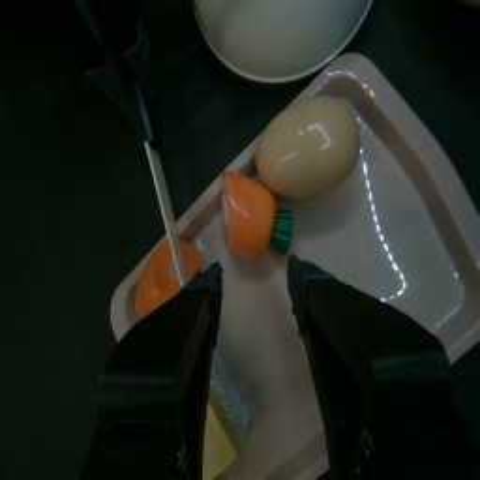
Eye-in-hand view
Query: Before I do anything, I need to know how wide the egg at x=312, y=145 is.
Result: It's about 2.1 inches across.
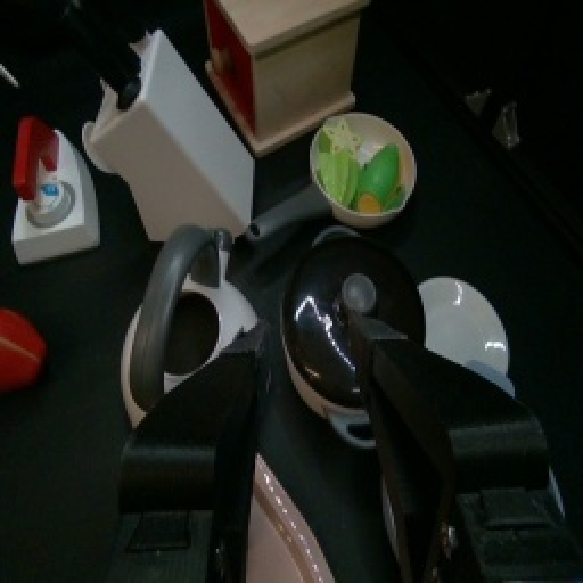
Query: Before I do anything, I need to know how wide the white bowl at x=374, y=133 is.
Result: It's about 4.5 inches across.
